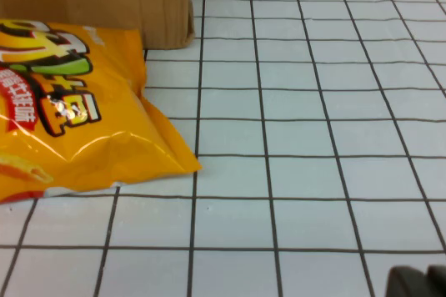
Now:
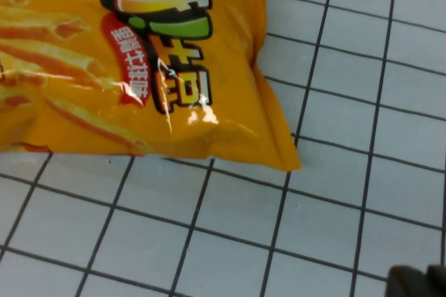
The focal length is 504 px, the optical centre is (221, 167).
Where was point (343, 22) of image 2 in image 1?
[218, 70]
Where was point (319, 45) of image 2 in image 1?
[201, 88]
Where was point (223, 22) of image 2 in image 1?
[102, 62]
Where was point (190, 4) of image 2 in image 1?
[68, 51]
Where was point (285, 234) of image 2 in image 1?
[201, 233]
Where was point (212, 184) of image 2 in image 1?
[121, 207]
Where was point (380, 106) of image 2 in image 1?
[265, 120]
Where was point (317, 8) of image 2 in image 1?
[193, 64]
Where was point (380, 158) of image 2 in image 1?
[276, 157]
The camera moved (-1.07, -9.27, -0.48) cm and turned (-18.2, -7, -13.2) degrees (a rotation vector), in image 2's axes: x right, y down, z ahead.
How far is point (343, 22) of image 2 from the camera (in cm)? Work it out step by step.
Same point in image 1: (218, 70)
Lens distortion: small
Without the rotation = (218, 70) rotated by (18.2, 7, 13.2) degrees = (329, -104)
Shift in y = -104 − 22 = -126 px
Pixels from centre = -104 − 167 = -271 px
Depth = (focal length × move down − pixels from centre × move ahead) ÷ shift = (504 × (-9.27) − (-271) × (-0.48)) ÷ (-126) = (-4672.08 − 130.08) ÷ (-126) = -4802.16 ÷ (-126) = 38.1 cm
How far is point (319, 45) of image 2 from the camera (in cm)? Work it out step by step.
Same point in image 1: (201, 88)
Lens distortion: small
Without the rotation = (201, 88) rotated by (18.2, 7, 13.2) degrees = (305, -86)
Shift in y = -86 − 45 = -131 px
Pixels from centre = -86 − 167 = -253 px
Depth = (focal length × move down − pixels from centre × move ahead) ÷ shift = (504 × (-9.27) − (-253) × (-0.48)) ÷ (-131) = (-4672.08 − 121.44) ÷ (-131) = -4793.52 ÷ (-131) = 36.6 cm
